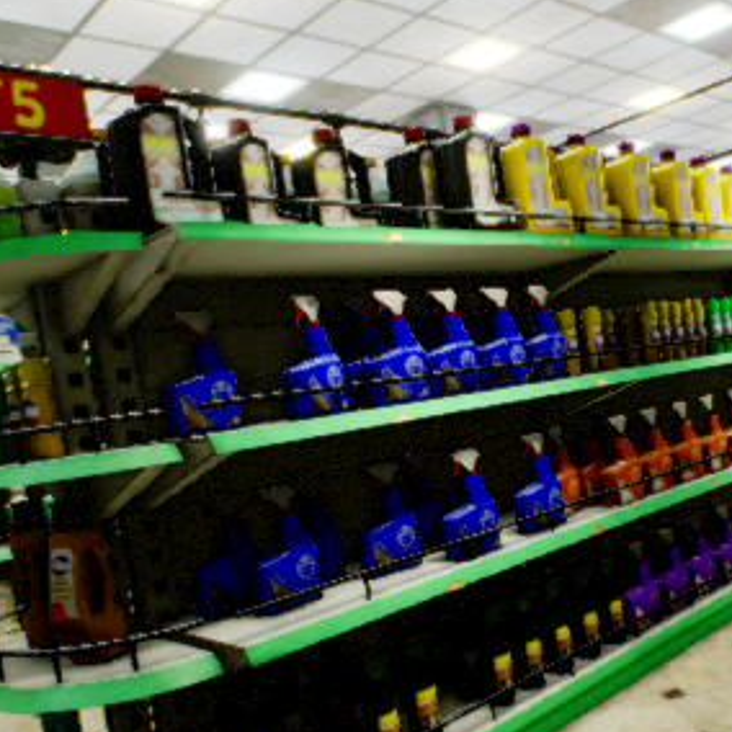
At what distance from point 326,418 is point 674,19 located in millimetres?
8362

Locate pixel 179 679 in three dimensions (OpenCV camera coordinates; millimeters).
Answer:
(-490, 856, 2265)

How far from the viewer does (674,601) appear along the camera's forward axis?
142 inches

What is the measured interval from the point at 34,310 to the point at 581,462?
98.4 inches

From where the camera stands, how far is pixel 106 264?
2429mm

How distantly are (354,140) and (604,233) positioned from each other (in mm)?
9029

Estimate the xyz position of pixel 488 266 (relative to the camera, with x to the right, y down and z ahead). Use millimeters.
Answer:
(562, -426, 3643)

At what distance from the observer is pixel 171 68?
30.0 ft

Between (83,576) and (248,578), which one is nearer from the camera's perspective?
(83,576)

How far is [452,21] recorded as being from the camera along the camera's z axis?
8631 mm

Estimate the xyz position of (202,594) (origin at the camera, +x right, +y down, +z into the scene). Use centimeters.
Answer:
(-51, 75, 272)

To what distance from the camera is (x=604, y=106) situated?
1183 centimetres

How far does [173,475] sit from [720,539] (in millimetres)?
2969

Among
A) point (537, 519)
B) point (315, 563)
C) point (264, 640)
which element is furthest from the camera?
point (537, 519)

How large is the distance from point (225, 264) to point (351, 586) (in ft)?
3.81

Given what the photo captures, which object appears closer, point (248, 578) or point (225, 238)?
point (225, 238)

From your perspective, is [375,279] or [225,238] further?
[375,279]

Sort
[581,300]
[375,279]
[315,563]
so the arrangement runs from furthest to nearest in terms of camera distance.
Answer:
[581,300]
[375,279]
[315,563]

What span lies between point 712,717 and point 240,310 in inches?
91.7

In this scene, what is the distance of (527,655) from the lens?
310 centimetres

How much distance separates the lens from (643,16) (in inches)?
350

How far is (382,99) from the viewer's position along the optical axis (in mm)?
10648

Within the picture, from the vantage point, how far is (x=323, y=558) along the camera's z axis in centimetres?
292
